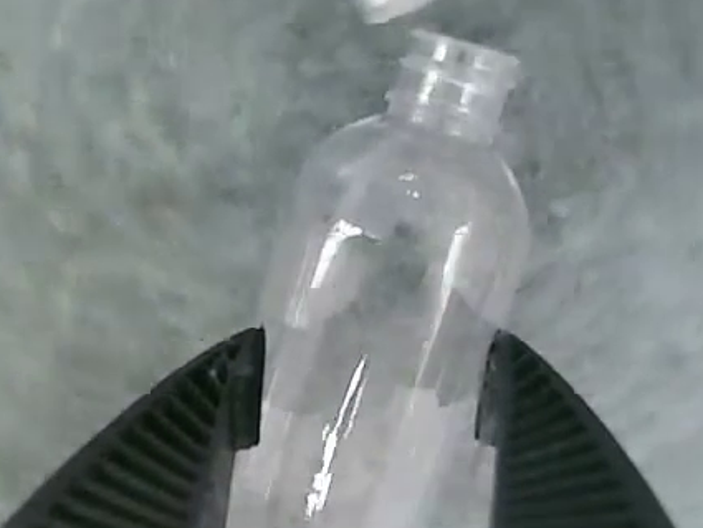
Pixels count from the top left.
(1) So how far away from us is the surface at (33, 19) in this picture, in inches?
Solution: 5.3 in.
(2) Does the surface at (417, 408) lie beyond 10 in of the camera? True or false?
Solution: False.
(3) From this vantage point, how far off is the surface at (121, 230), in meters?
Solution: 0.146 m.
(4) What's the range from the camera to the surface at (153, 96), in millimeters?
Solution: 139 mm.
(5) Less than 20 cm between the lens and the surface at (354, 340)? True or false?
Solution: True.
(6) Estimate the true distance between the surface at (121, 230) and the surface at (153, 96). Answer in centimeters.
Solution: 2.7 cm.
